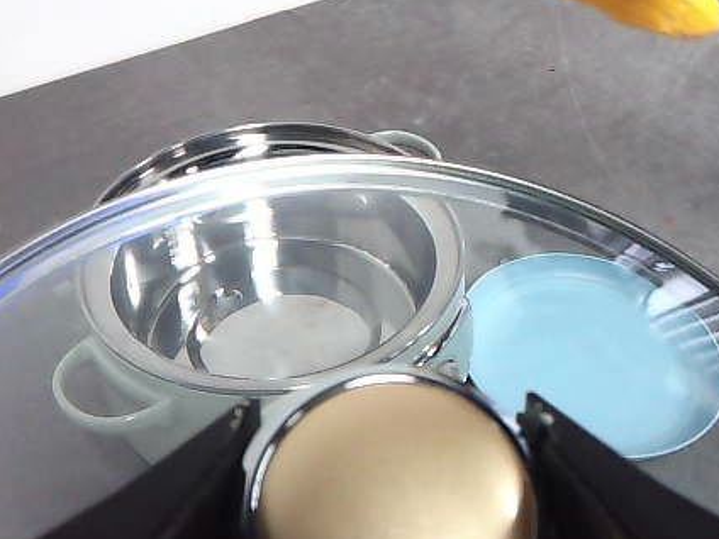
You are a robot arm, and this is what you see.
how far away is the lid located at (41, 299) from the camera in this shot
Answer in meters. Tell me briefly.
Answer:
The camera is separated from the lid located at (41, 299) by 0.197m.
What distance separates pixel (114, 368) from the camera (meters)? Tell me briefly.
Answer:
The z-distance from the camera to pixel (114, 368) is 0.436m.
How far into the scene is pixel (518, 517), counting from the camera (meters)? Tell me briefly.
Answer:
Pixel (518, 517) has a depth from the camera of 0.100m.
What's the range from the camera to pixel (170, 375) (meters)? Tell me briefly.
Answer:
The camera sees pixel (170, 375) at a depth of 0.427m.
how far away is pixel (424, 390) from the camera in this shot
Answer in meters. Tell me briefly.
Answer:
The estimated depth of pixel (424, 390) from the camera is 0.109m.
